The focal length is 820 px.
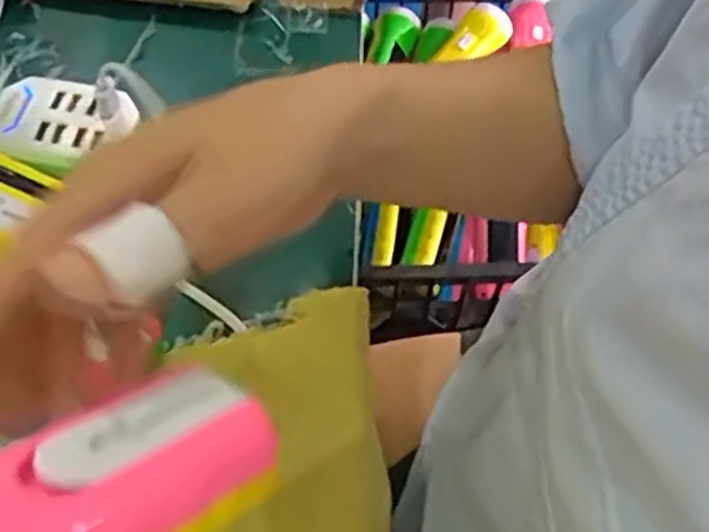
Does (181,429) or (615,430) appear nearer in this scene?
(181,429)

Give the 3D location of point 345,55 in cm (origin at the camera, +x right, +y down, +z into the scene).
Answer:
(-0.5, -12.8, 48.2)

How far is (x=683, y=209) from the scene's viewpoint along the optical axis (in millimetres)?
230

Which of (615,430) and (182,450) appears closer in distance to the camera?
(182,450)

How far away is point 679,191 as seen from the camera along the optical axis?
239 mm

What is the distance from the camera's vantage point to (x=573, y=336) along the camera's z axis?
0.27m

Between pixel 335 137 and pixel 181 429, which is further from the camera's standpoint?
pixel 335 137

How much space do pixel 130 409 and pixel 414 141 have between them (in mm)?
139

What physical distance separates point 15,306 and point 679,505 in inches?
7.46

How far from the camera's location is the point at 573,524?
272 mm

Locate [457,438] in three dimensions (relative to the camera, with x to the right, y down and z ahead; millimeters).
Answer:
(51, 86, 422)

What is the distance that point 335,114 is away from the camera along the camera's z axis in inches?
10.28

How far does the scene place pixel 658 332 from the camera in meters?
0.23

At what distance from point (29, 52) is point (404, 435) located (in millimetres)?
309

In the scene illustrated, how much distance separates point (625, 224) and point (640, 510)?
87mm

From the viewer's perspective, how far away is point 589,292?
0.870 ft

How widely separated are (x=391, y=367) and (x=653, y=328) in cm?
30.4

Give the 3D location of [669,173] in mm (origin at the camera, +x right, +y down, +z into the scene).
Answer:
(97, -29, 254)

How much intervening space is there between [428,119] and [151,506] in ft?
0.54

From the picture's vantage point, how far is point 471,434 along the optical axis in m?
0.41

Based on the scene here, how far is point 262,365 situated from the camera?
0.36 m

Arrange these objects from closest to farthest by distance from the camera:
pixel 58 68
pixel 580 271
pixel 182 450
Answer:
1. pixel 182 450
2. pixel 580 271
3. pixel 58 68

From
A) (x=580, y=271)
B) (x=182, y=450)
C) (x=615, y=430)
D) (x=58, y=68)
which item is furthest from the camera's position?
(x=58, y=68)
